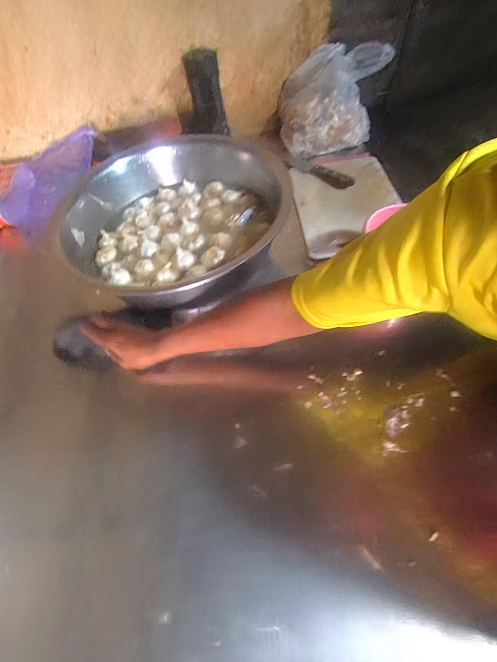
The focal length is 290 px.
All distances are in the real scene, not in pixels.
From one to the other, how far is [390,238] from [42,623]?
2.080 feet

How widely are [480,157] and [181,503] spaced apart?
1.686 ft

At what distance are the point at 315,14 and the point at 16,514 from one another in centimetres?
127.2

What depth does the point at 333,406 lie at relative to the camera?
46.1cm

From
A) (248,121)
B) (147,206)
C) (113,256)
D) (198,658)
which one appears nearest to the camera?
(198,658)

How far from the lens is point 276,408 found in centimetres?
46.9

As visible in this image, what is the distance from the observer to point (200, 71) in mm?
741

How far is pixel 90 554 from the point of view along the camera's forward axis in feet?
1.381

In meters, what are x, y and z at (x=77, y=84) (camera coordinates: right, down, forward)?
(-0.465, -0.668, 0.778)

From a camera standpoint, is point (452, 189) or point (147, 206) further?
point (147, 206)

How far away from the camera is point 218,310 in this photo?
43.3 cm

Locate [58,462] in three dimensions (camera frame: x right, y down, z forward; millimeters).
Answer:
(-347, 241, 525)

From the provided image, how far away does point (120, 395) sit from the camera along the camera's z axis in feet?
1.763

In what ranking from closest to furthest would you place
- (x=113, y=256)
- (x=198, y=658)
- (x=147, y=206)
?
(x=198, y=658), (x=113, y=256), (x=147, y=206)

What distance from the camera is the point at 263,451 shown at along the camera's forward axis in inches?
17.48

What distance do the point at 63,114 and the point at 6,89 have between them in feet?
0.420

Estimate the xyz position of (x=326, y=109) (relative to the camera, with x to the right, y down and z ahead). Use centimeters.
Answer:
(20.8, -59.0, 76.3)

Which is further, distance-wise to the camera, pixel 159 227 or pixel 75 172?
pixel 75 172

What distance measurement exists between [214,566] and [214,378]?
11.54 inches

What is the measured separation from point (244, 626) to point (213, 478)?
16.6cm

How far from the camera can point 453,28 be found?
803 mm

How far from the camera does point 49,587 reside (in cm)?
40.4
